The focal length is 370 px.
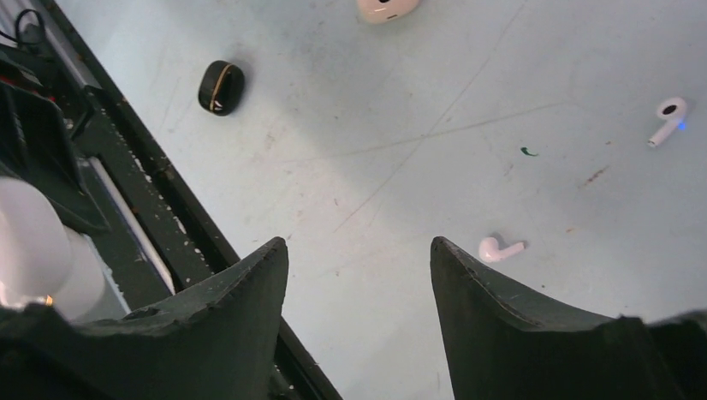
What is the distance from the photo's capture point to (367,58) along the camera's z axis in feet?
1.063

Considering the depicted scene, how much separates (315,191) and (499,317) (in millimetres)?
275

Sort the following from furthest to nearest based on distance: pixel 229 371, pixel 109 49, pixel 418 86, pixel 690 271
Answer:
pixel 109 49 > pixel 418 86 > pixel 690 271 > pixel 229 371

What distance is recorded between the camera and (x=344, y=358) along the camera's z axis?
32.0 cm

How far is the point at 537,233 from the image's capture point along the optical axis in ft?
0.866

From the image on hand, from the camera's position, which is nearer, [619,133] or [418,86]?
[619,133]

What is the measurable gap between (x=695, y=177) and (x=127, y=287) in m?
0.529

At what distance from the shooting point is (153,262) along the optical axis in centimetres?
41.1

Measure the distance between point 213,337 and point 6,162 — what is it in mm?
148

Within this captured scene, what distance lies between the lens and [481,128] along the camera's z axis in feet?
0.929

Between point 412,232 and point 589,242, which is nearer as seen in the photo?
point 589,242

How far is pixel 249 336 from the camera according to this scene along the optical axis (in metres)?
0.100

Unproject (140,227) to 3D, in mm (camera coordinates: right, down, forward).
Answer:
(-244, 31, 424)

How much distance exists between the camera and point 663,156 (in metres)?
0.236

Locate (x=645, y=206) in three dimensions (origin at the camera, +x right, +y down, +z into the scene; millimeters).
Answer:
(194, 5, 239)

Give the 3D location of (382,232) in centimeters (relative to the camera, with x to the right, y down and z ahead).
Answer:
(2.4, 2.7, 31.1)

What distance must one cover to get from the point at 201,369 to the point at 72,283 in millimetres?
111

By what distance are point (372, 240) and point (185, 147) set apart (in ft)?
0.784

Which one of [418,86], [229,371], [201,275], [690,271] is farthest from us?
[201,275]

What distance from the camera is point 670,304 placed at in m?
0.231

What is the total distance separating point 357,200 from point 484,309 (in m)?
0.242

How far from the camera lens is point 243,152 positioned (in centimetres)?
37.3

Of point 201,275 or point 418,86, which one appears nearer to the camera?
point 418,86
